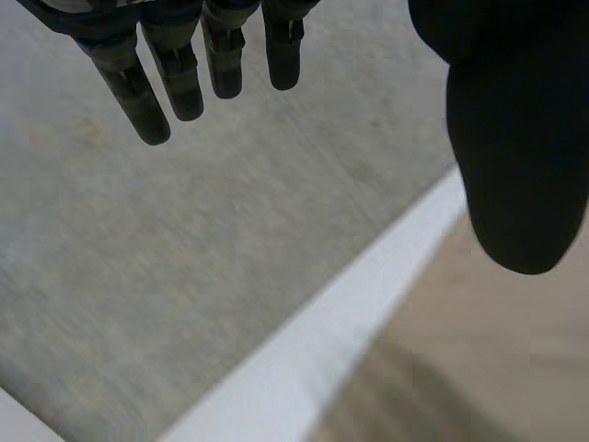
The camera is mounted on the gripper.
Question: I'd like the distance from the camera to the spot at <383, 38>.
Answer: 58.8 cm.

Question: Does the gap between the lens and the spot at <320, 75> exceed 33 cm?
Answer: Yes.

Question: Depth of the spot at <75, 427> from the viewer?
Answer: 52.7 cm.

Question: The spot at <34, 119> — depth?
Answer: 48.4 cm.

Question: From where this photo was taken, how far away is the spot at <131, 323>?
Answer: 53.4 cm.

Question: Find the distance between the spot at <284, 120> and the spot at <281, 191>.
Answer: 11.0 cm.

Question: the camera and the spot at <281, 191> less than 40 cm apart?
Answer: No.

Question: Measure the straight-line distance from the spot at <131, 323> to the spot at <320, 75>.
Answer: 47.8 cm.

